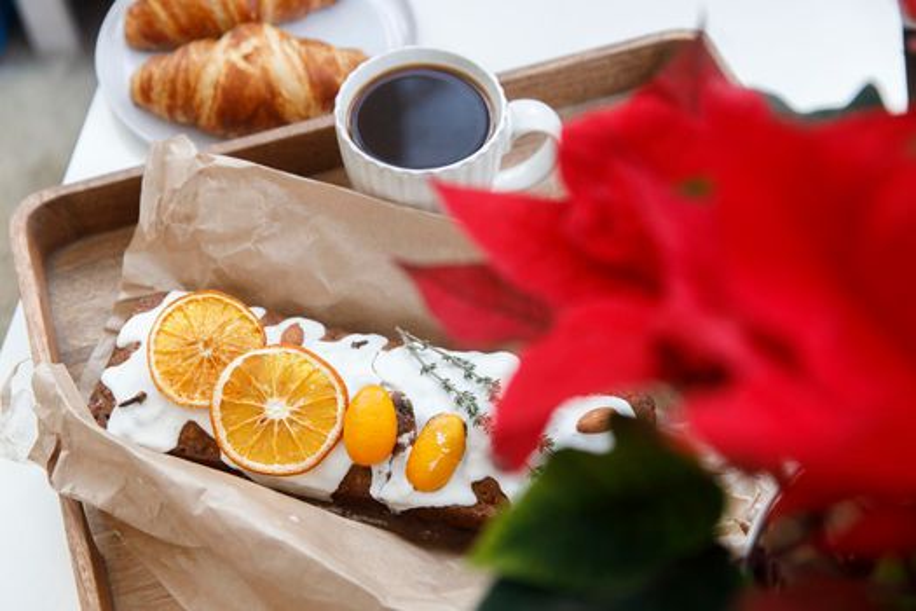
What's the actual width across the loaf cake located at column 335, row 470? 0.084 metres
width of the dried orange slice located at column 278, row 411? 0.060 metres
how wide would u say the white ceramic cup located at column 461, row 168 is 0.072 metres
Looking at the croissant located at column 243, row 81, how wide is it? 0.057 metres
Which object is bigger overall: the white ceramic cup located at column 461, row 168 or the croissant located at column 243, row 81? the croissant
